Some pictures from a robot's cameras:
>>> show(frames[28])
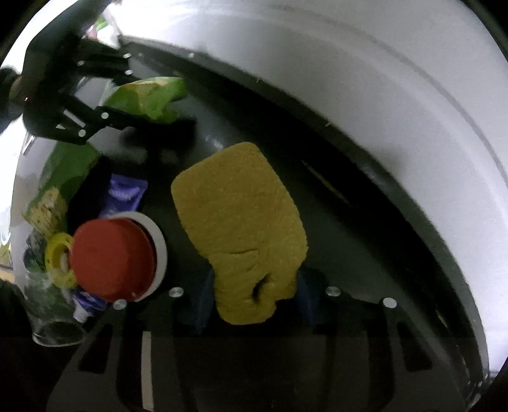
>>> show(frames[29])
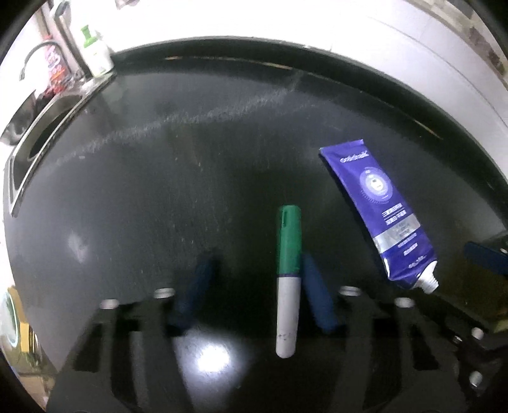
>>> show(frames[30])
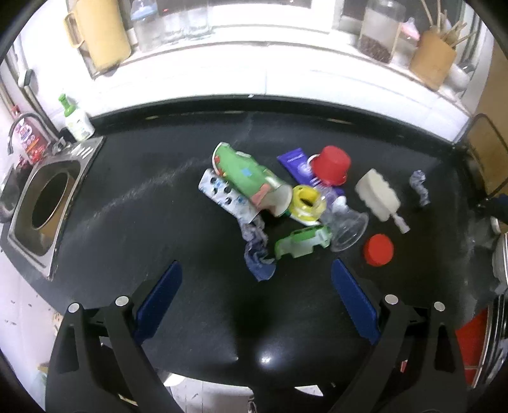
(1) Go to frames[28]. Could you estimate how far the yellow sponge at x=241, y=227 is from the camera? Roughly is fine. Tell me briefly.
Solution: About 10 cm.
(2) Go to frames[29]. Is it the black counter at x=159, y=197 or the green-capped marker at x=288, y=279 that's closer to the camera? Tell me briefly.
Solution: Going with the green-capped marker.
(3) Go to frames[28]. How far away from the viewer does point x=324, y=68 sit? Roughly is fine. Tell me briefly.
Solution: About 9 cm.
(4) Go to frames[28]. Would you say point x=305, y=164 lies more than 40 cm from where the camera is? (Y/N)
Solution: N
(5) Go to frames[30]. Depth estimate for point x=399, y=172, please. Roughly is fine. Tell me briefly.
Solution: The camera is 34 cm from point x=399, y=172.
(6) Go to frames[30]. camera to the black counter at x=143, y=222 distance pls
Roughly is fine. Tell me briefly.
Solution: Looks like 29 cm.
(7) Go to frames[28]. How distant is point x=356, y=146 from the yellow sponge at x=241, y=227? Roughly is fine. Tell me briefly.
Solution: 9 cm or so.
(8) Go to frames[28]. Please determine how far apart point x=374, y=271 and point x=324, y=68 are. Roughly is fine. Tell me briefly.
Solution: Estimated: 15 cm.
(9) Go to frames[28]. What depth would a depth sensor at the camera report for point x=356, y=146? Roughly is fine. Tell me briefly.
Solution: Approximately 11 cm.
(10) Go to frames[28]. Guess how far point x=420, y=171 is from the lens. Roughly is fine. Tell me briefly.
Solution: Somewhere near 9 cm.
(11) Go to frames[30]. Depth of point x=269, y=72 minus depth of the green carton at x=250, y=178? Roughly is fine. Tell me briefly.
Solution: By about 8 cm.
